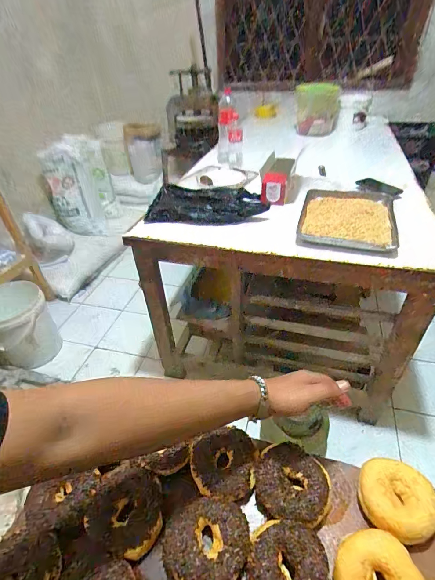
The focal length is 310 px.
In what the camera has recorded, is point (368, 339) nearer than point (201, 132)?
Yes

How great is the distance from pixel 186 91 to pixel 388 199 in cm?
150.4

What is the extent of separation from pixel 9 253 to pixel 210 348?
55.77 inches

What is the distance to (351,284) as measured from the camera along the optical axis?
3.242ft

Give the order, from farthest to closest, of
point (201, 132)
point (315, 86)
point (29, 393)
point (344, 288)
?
1. point (201, 132)
2. point (315, 86)
3. point (344, 288)
4. point (29, 393)

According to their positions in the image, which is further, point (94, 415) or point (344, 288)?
point (344, 288)

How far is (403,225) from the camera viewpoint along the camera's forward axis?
1269mm

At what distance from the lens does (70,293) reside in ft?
7.416

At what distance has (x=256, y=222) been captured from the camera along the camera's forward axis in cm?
113.9

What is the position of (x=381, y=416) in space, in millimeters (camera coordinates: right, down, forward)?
(691, 535, 1312)

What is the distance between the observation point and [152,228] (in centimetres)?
117.7

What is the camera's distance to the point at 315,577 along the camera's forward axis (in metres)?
0.348

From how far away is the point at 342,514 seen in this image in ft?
1.389

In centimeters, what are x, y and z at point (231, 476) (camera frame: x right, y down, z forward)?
(1.9, 26.2, 43.7)

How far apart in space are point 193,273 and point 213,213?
0.226 metres

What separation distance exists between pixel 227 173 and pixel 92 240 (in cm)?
159.3

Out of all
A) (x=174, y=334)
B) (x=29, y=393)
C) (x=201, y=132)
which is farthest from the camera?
(x=201, y=132)

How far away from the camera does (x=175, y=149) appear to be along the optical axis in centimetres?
247.0

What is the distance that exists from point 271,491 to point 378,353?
0.889 meters

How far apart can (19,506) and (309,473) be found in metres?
0.423

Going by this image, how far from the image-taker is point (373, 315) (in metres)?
1.042

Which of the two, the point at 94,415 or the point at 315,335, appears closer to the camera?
the point at 94,415

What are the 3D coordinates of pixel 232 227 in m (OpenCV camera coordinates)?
(0.054, -0.229, 1.146)
